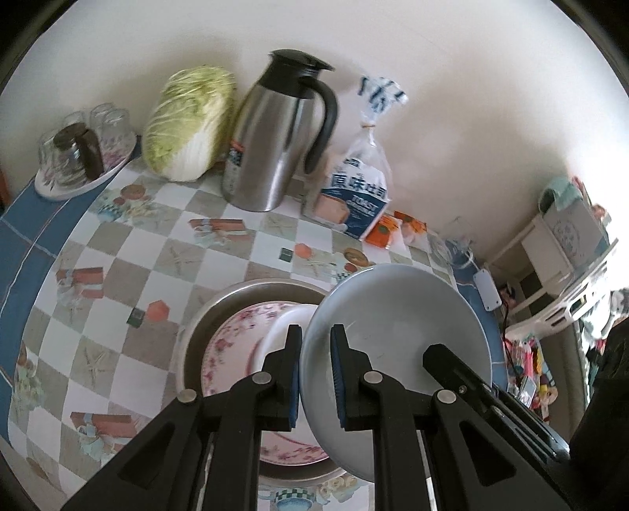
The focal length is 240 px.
**depth of the spot at pixel [155, 409]**
7.5 inches

**Work out how far the spot at pixel [240, 395] is from the camera's viewpoint.**
2.7 inches

**How far does the spot at pixel [254, 421] lie from the point of view of this shot?**
2.3 inches

